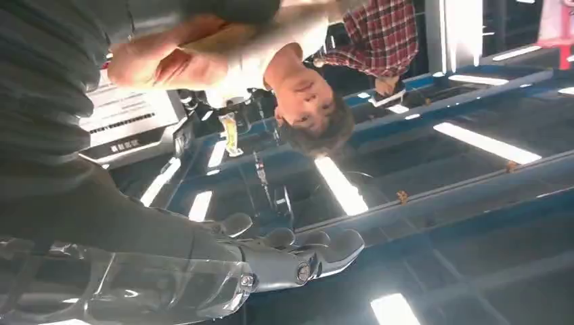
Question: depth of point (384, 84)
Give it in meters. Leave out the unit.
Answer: 2.09

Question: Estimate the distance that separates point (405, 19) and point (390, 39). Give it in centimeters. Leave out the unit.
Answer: 14

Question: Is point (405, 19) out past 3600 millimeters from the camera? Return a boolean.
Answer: False

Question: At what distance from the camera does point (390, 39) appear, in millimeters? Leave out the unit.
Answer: 1909

